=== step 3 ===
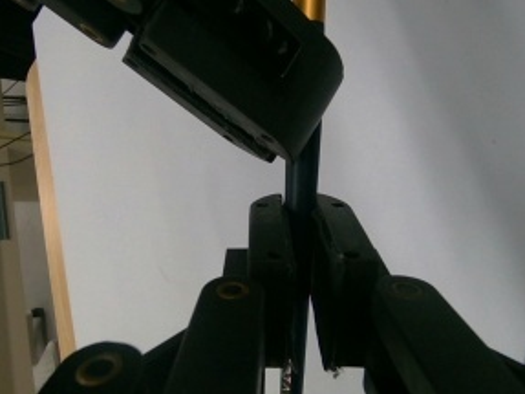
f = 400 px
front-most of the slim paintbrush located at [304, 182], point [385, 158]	The slim paintbrush located at [304, 182].
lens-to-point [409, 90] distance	17.4cm.
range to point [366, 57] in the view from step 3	18.6cm.
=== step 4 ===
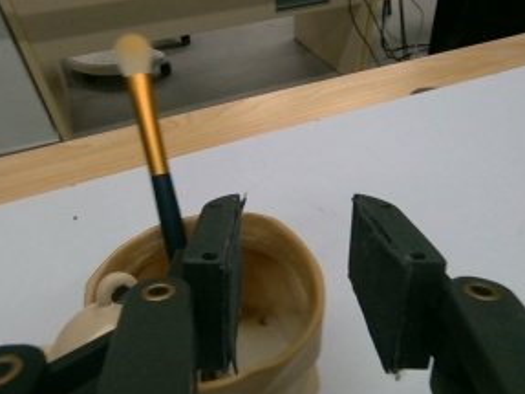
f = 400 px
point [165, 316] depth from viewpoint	6.3cm.
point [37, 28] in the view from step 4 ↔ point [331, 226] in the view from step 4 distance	116.3cm.
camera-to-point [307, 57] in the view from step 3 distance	7.6cm.
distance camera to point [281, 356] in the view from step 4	11.0cm.
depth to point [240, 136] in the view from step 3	9.6cm.
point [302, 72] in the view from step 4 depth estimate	170.6cm.
